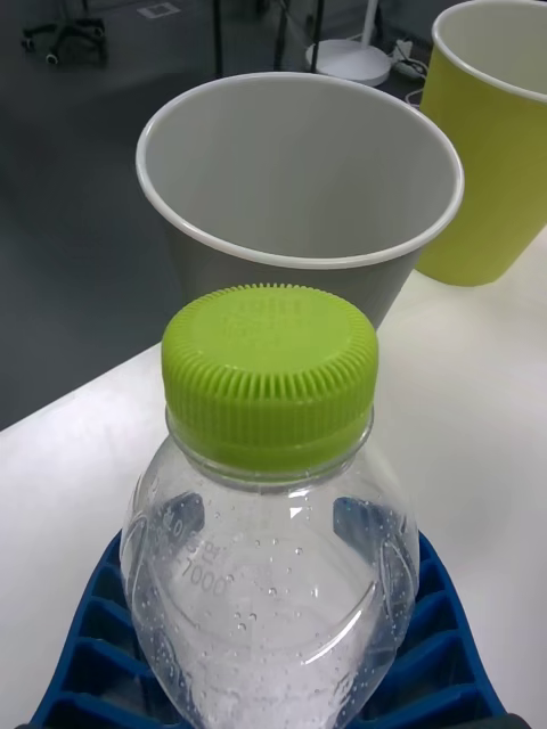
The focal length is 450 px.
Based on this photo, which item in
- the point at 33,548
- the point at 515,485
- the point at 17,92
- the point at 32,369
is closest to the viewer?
the point at 33,548

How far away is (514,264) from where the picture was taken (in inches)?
22.60

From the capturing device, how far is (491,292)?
0.55 metres

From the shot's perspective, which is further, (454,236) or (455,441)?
(454,236)

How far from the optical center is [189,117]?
12.77 inches

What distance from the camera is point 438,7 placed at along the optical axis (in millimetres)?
2639

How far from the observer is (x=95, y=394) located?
1.447ft

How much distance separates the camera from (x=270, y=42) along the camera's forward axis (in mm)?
2391

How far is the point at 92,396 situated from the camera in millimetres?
440

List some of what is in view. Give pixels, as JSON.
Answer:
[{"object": "lime-green cap", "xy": [269, 383]}]

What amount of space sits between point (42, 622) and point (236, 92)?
42.7 cm

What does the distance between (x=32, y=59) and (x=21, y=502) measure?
2675 mm

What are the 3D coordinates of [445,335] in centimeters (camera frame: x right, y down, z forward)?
(19.6, -3.6, 50.4)

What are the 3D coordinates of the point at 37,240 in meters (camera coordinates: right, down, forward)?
(-0.833, -0.448, 1.578)

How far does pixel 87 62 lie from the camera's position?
225.5cm

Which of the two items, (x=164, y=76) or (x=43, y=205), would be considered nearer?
(x=43, y=205)

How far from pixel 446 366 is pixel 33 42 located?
2.81 m

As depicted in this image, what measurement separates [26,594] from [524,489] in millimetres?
434
